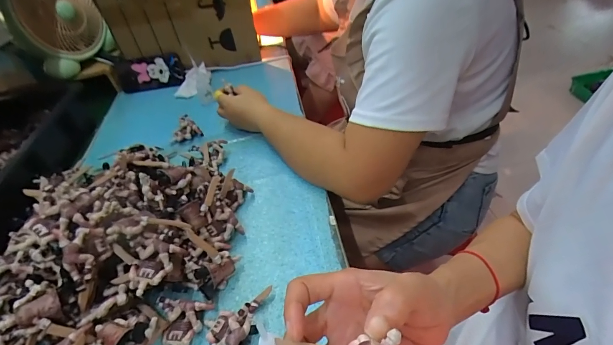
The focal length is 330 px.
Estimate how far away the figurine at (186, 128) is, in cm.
62.7
